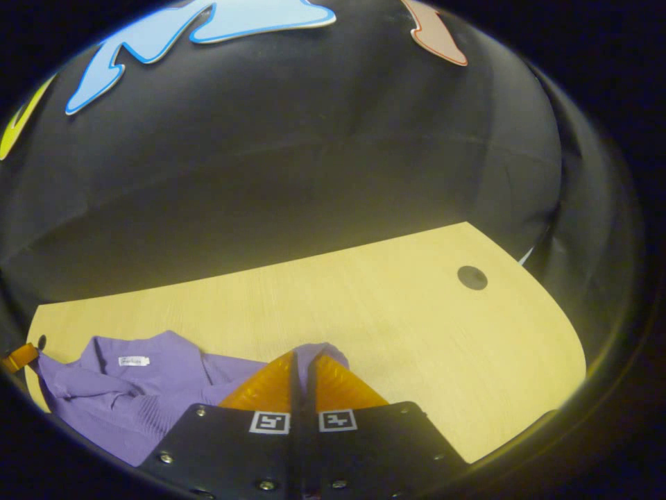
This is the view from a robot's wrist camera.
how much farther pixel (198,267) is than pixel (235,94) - 4.8 inches
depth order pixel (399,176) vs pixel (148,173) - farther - pixel (399,176)
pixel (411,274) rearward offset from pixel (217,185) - 3.0 inches
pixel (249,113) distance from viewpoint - 7.1 inches
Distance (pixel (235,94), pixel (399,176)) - 9.5 inches
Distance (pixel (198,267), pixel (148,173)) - 6.7 inches
